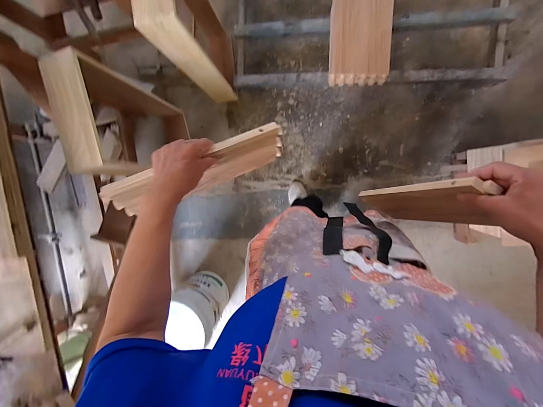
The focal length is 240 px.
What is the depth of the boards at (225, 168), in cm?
46.7
